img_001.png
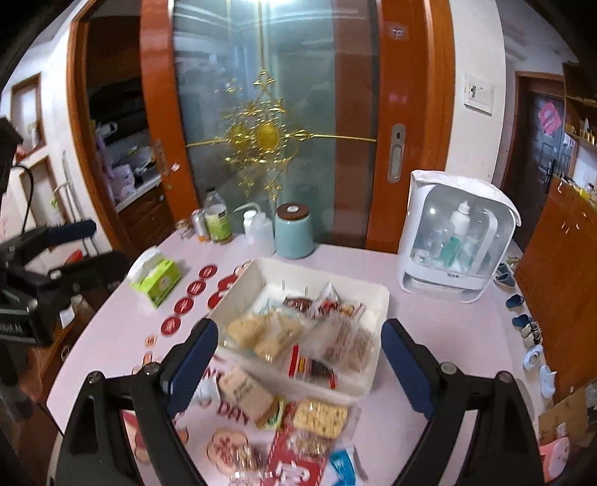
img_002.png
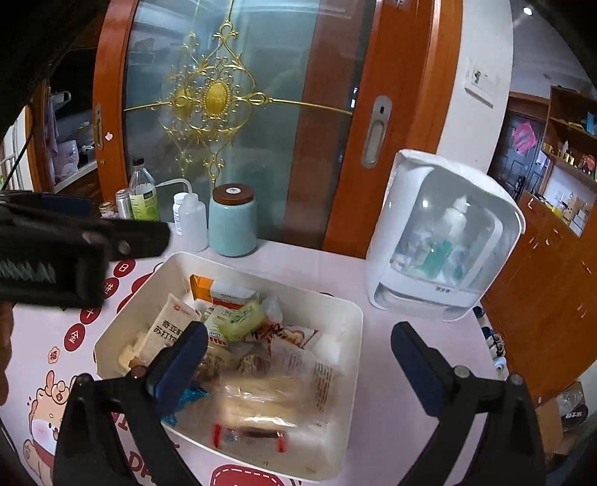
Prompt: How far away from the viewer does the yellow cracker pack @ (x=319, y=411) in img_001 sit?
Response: It's roughly 31.6 centimeters from the lens.

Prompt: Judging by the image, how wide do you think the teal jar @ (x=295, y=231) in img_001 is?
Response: Looks like 10.6 centimeters.

